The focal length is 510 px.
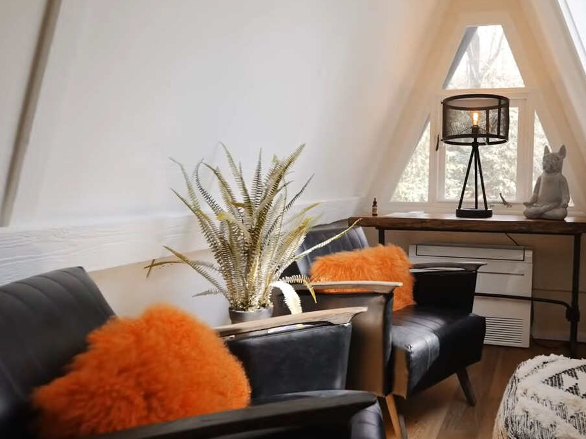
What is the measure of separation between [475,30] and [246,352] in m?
2.83

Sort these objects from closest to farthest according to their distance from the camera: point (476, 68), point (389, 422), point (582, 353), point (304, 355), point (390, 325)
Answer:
point (304, 355) → point (390, 325) → point (389, 422) → point (582, 353) → point (476, 68)

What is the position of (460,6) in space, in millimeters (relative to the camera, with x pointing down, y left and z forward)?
(-1410, -1117, 3259)

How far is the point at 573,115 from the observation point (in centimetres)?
287

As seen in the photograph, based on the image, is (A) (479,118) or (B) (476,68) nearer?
(A) (479,118)

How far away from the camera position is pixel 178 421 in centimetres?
92

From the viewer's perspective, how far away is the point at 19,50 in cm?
126

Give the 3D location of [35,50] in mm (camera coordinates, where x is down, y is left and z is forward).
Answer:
(-359, 525, 1285)

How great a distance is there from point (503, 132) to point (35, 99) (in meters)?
2.32

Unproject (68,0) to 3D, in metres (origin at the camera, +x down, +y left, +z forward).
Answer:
(-0.46, 0.45, 1.24)

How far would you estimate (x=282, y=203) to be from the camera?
7.01 ft

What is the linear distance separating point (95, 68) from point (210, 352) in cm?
76

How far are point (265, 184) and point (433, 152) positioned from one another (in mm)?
1891

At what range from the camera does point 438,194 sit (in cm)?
350

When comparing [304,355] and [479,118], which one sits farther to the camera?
[479,118]

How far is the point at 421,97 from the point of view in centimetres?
347

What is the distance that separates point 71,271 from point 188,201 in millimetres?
713

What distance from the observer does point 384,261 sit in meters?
2.32

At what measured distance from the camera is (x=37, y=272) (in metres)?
1.55

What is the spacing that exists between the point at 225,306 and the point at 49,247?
1.17 m

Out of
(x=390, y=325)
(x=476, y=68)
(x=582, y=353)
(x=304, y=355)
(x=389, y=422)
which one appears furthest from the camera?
(x=476, y=68)

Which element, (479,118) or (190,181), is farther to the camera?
(479,118)

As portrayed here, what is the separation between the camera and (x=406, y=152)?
140 inches
